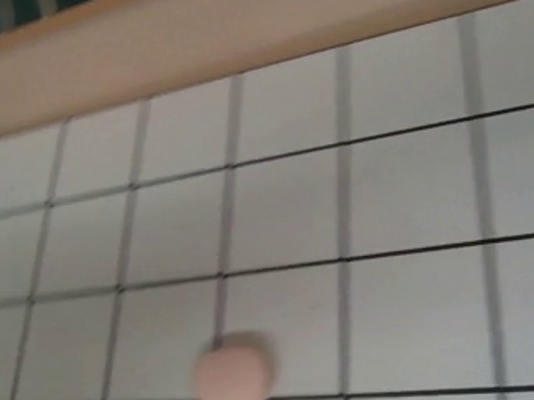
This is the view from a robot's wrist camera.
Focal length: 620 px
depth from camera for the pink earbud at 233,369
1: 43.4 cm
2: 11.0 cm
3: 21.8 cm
1
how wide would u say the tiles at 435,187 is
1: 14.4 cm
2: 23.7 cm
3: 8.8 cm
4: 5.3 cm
3
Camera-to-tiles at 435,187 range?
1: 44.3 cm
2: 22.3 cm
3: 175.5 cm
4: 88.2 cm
1
